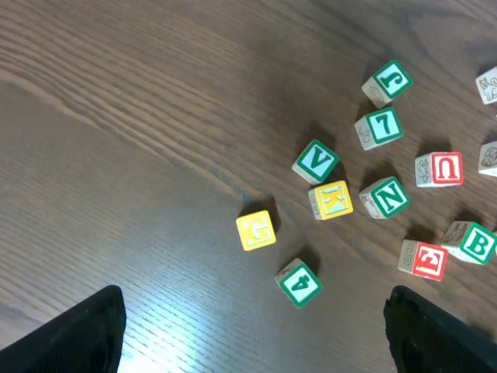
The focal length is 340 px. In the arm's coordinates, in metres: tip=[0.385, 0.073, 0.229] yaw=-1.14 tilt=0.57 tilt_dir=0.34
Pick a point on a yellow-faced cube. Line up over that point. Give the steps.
Yellow-faced cube: pixel (254, 226)
Where the gripper would land: (237, 247)
Gap right in the image ≈ 0.014 m
Gap up in the image ≈ 0.021 m
Image right, in the arm's axes = (cos(yaw), sin(yaw)) = (cos(-1.14), sin(-1.14)) = (0.418, -0.909)
Image up, in the arm's axes = (-sin(yaw), cos(yaw)) = (0.909, 0.418)
Move = gap right × image right + gap up × image up = 0.014 × (0.418, -0.909) + 0.021 × (0.909, 0.418) = (0.025, -0.004) m
New position = tip + move = (0.385, 0.073) + (0.025, -0.004) = (0.410, 0.069) m
Length of the move = √(0.025² + (-0.004)²) = 0.025 m
Lined up before moving (within 0.02 m)? 0.025 ≥ 0.02, so no
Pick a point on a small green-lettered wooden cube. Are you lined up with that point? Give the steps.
Small green-lettered wooden cube: pixel (299, 284)
Where the gripper would land: (237, 247)
Gap right in the image ≈ 0.056 m
Gap up in the image ≈ -0.030 m
Image right, in the arm's axes = (cos(yaw), sin(yaw)) = (cos(-1.14), sin(-1.14)) = (0.418, -0.909)
Image up, in the arm's axes = (-sin(yaw), cos(yaw)) = (0.909, 0.418)
Move = gap right × image right + gap up × image up = 0.056 × (0.418, -0.909) + (-0.030) × (0.909, 0.418) = (-0.004, -0.063) m
New position = tip + move = (0.385, 0.073) + (-0.004, -0.063) = (0.381, 0.010) m
Length of the move = √((-0.004)² + (-0.063)²) = 0.063 m
Lined up (within 0.02 m)? 0.063 ≥ 0.02, so no
